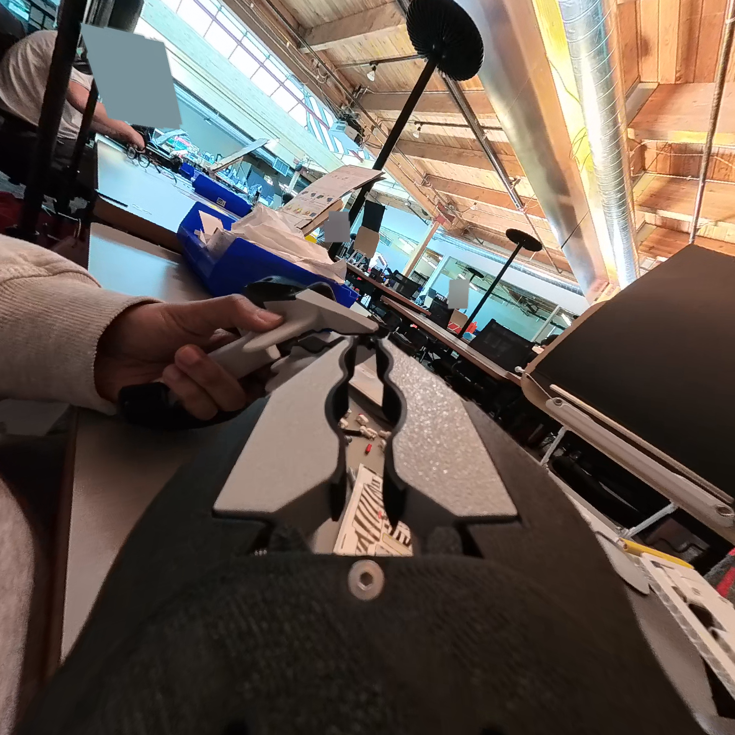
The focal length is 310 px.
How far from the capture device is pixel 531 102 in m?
2.676

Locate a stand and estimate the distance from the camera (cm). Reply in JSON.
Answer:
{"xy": [636, 338], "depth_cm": 46.4}

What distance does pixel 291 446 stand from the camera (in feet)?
0.257

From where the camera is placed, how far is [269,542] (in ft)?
0.200

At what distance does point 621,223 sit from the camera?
3435 millimetres

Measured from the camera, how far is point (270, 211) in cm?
55.4

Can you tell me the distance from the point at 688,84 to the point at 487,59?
1.773 meters

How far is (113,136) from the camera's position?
1.557 metres

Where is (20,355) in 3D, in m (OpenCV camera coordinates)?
(-0.202, -0.007, 0.179)

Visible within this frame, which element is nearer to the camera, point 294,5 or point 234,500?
point 234,500

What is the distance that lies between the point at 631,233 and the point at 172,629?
16.316 ft

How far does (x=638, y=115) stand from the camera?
2.767 meters

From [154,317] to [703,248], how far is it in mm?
846

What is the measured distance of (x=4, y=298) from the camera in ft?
0.590

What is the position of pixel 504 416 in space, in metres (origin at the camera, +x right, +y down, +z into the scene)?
(0.909, 0.327, 2.048)

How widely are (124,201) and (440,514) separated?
0.774m

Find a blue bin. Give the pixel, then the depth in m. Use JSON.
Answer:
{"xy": [254, 262], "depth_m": 0.478}

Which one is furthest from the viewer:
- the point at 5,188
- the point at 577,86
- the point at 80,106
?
the point at 577,86

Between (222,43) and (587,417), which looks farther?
(222,43)
